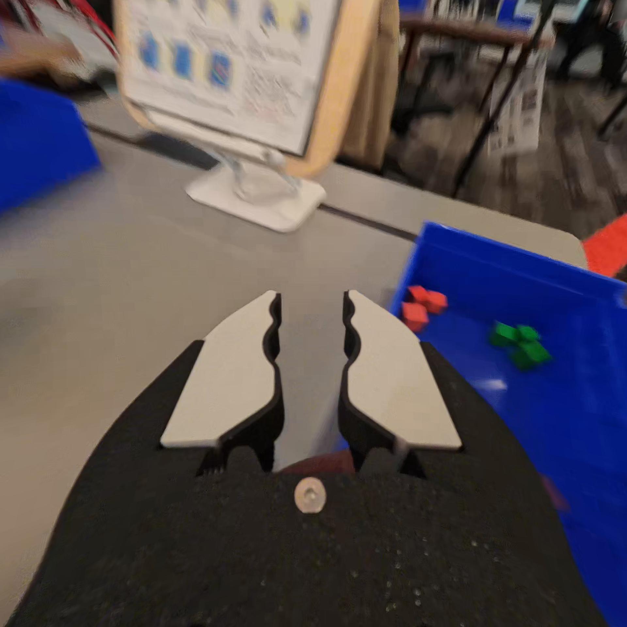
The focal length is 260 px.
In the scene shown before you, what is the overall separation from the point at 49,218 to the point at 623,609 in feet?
2.491

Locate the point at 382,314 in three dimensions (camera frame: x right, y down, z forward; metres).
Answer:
(0.028, 0.000, 0.107)

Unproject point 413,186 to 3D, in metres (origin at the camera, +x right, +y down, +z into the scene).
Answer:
(0.760, -0.957, 1.990)

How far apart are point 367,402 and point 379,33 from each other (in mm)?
1585

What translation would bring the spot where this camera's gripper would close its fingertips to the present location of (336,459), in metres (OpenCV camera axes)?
(0.021, 0.142, 0.094)

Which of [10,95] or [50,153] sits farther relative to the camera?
[10,95]

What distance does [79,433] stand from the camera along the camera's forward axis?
9.85 inches

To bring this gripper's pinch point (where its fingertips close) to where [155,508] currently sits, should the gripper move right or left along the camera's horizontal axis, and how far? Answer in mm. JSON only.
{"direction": "left", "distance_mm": 28}

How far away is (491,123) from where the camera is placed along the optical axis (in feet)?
4.134

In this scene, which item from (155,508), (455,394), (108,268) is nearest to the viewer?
(155,508)

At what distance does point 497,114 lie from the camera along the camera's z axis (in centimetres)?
122.9

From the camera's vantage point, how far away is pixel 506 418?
0.283 meters

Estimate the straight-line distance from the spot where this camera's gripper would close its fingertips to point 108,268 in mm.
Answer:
376

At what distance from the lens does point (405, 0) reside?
1.641 m

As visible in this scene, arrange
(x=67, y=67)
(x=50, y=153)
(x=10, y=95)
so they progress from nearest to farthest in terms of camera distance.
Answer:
(x=50, y=153) < (x=10, y=95) < (x=67, y=67)

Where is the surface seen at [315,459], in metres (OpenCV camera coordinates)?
(0.002, 0.137, 0.246)

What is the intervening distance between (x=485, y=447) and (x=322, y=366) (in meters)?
0.250

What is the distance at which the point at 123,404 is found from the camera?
0.268 meters

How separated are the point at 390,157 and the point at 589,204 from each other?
5.132ft

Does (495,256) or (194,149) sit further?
(194,149)

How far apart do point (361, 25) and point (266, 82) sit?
116mm

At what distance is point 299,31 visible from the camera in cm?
28.6

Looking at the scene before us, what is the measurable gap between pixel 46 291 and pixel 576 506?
2.003 ft

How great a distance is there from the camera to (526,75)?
1.545 metres

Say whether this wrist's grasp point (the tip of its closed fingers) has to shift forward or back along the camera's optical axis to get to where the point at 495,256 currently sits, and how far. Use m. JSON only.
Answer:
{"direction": "forward", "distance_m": 0.166}

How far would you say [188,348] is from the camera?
8.9 cm
